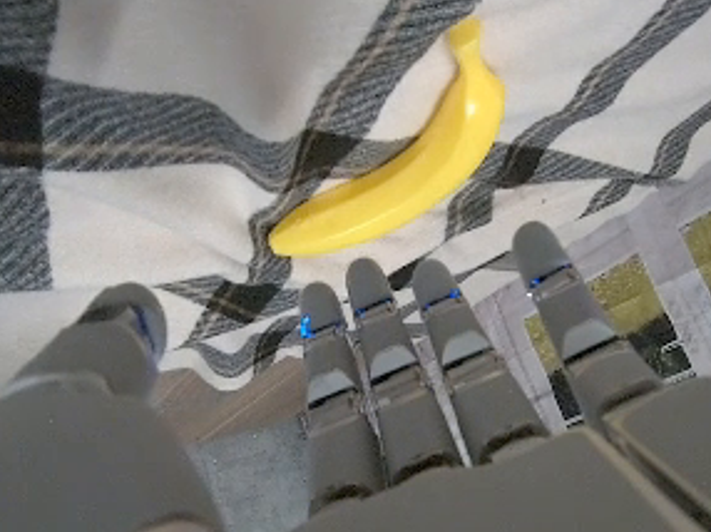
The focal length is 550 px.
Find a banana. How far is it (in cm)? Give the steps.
Location: (433, 165)
Endpoints: (327, 253), (491, 69)
Apparent span = sqrt((491 - 327)^2 + (253 - 69)^2) = 246 px
True span: about 13.4 cm
Distance from the camera = focal length * true span / apparent span = 550 * 13.4 / 246 = 30.0 cm
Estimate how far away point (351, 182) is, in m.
0.336
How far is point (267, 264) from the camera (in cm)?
36.6
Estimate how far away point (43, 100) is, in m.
0.205
